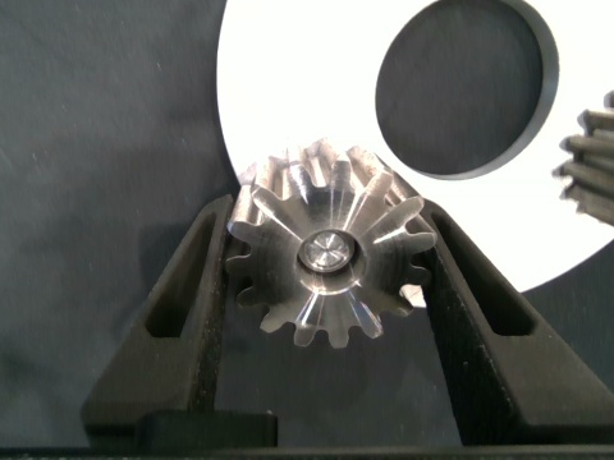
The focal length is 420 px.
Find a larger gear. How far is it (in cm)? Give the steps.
Location: (326, 249)
Opposite edges: (234, 211), (423, 281)
Apparent size = √((423 − 234)² + (281 − 211)²) = 202 px
Actual size ≈ 4.8 cm
Depth = focal length × actual size / apparent size = 420 × 4.8 / 202 = 10.0 cm
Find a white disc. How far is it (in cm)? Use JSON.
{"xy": [288, 88], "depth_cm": 11.7}
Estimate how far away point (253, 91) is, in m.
0.117
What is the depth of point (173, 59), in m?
0.125
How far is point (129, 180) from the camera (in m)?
0.139
